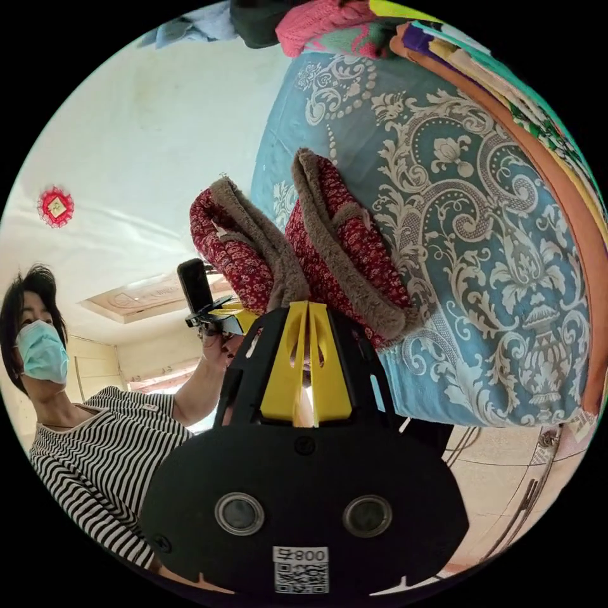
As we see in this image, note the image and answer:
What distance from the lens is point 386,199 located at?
21.0cm

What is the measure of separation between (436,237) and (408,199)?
63 mm

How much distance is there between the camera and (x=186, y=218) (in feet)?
2.67

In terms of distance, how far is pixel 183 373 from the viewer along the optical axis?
8.717ft

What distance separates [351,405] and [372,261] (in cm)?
19.6

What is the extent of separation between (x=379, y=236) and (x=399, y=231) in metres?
0.03

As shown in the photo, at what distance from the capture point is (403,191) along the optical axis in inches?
7.20

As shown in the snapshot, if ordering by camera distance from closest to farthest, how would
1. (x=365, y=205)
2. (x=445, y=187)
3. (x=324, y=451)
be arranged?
(x=324, y=451), (x=445, y=187), (x=365, y=205)

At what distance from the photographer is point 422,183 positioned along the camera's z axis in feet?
0.52

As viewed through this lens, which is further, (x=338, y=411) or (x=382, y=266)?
(x=382, y=266)

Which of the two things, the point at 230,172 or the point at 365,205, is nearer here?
the point at 365,205

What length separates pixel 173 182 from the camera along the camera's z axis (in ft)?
1.78

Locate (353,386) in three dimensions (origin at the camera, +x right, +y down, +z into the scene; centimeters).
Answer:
(1.9, 3.2, 6.8)

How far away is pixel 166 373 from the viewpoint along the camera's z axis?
243.4cm

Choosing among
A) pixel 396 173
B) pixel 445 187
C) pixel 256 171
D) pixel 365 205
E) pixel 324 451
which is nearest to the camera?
pixel 324 451

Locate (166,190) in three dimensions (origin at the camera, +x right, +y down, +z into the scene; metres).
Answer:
(-0.658, -0.552, 0.567)

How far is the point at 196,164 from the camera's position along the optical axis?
1.715 feet

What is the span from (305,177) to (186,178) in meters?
0.72

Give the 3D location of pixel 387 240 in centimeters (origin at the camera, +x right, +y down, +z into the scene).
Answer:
(11.5, -9.6, 22.4)

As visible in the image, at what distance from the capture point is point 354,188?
253 millimetres

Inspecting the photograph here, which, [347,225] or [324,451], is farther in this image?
[347,225]

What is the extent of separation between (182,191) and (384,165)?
909mm

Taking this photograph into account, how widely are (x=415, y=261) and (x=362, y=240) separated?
75 mm
